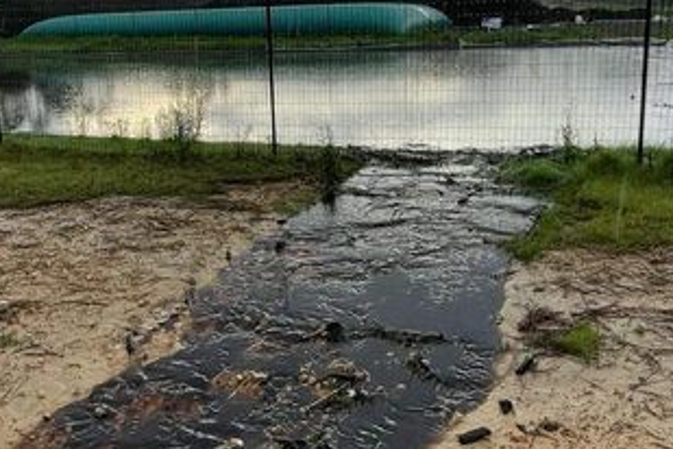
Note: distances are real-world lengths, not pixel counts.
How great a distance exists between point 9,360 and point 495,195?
4.48 m

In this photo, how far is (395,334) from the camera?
4298 millimetres

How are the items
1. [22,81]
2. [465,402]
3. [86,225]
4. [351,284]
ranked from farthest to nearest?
[22,81] > [86,225] > [351,284] > [465,402]

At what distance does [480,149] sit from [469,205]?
231 centimetres

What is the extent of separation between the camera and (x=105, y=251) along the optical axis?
5654 millimetres

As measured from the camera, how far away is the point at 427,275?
514 cm

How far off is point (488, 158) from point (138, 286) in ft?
15.1

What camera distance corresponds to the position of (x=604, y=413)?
11.5 ft

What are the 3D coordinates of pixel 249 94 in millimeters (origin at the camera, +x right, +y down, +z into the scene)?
(-1672, -2476, 14024)

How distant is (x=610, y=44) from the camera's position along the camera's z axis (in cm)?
2126

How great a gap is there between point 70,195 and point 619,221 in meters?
4.95

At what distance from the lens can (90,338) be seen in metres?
4.26

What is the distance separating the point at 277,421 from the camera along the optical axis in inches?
136

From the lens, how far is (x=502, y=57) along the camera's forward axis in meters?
18.3

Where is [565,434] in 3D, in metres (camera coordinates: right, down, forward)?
(0.97, 0.89, 3.35)

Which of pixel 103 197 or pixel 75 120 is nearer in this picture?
pixel 103 197

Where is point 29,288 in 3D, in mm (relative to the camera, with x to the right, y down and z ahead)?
(-2092, 435, 4998)

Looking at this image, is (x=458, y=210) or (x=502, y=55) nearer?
(x=458, y=210)

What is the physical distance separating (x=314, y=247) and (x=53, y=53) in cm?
1283

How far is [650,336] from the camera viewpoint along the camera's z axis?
4.22 m

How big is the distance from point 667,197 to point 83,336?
16.3 feet

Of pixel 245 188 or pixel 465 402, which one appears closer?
pixel 465 402

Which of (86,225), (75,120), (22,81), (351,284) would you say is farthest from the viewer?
(22,81)
